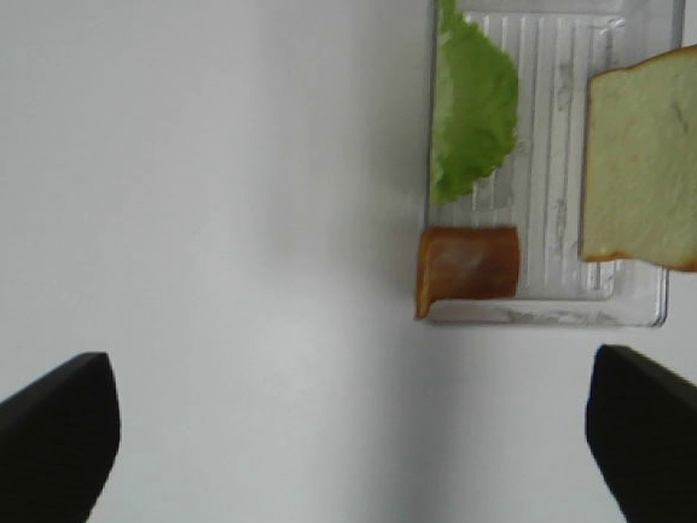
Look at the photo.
From the look of it, point (578, 63) is 36cm from the camera.
Point (21, 161) is at a depth of 36cm.
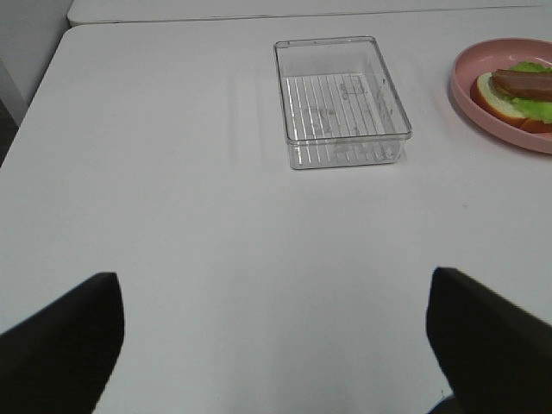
From the look of it, point (410, 47) is 64cm from the camera.
Point (243, 86) is at a depth of 58cm.
